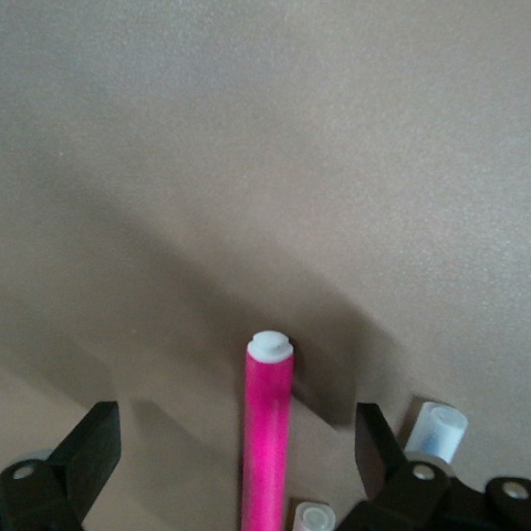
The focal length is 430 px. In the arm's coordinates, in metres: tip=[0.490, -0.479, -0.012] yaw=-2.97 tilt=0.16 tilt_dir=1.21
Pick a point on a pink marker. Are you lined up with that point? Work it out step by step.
Pink marker: pixel (268, 444)
Spot straight below the gripper: (238, 432)
Gap right in the picture ≈ 0.012 m
Gap up in the picture ≈ 0.006 m, ignoring height (the point only appears below the landing spot because of the viewpoint)
Picture right, in the arm's axes = (cos(yaw), sin(yaw)) = (cos(-2.97), sin(-2.97)) = (-0.985, -0.171)
Picture up, in the arm's axes = (-sin(yaw), cos(yaw)) = (0.171, -0.985)
Move = gap right · picture right + gap up · picture up = 0.012 · (-0.985, -0.171) + 0.006 · (0.171, -0.985) = (-0.011, -0.008) m
Target = tip + move = (0.490, -0.479) + (-0.011, -0.008) = (0.479, -0.487) m
Length of the move = √((-0.011)² + (-0.008)²) = 0.014 m
Lined up (within 0.02 m)? 0.014 < 0.02, so yes
